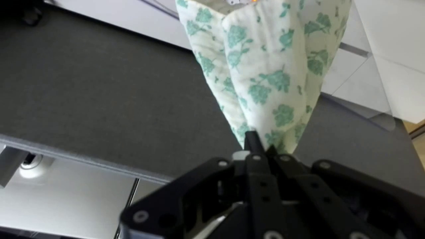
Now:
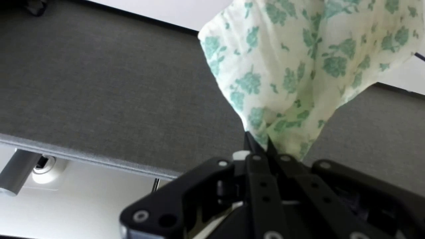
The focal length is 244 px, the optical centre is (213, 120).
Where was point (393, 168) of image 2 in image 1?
hidden
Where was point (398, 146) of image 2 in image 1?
[352, 157]
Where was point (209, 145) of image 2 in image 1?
[181, 150]
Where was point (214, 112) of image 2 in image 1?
[189, 121]
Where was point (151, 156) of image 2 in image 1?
[129, 158]
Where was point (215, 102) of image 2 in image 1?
[190, 112]
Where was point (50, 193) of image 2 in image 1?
[35, 188]
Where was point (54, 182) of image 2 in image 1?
[40, 177]
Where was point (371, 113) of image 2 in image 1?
[332, 127]
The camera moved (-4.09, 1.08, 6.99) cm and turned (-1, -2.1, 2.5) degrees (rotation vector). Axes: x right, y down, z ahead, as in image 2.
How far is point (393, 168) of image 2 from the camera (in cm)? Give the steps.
In image 1: hidden, so can't triangulate
Depth ≈ 58.0 cm
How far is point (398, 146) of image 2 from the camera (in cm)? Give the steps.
In image 1: (352, 157)
Lens distortion: small
Without the rotation = (352, 157) rotated by (1, 2.1, -2.5) degrees = (365, 147)
Disparity in x = 365 - 398 = -33 px
Pixels from centre = 365 - 213 = 152 px
Depth = (focal length × move right - pixels from centre × move ahead) / disparity = (244 × (-4.09) - 152 × 6.99) / (-33) = (-997.96 - 1062.48) / (-33) = -2060.44 / (-33) = 62.4 cm
